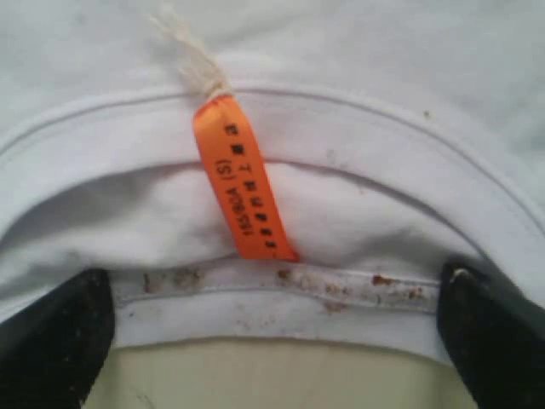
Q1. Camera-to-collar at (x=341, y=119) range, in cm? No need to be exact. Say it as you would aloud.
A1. twelve centimetres

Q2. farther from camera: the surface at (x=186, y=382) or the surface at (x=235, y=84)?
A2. the surface at (x=186, y=382)

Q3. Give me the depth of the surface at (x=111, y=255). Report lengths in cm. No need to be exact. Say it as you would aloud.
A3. twelve centimetres

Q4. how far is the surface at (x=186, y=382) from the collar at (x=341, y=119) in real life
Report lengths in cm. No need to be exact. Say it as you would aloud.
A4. nine centimetres

